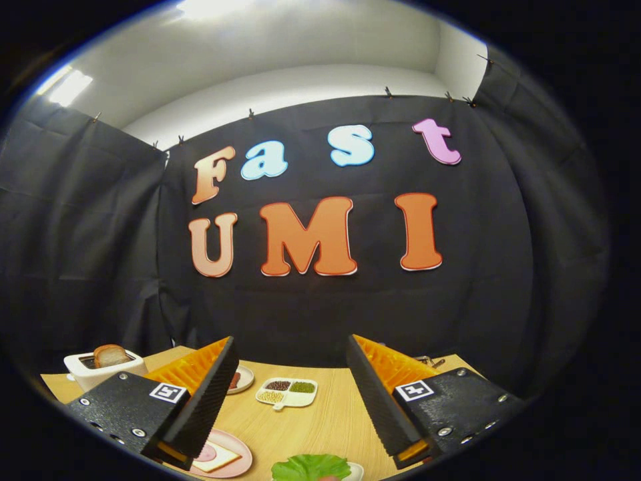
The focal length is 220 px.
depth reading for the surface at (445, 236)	74.8 centimeters
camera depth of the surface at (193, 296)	92.5 centimeters
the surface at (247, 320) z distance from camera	81.2 centimeters
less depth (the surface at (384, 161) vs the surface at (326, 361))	the surface at (326, 361)
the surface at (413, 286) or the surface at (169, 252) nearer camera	the surface at (413, 286)
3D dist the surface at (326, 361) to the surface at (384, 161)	95.6 centimeters
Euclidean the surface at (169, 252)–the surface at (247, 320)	64.5 centimeters
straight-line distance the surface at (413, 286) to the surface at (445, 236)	25.4 centimeters
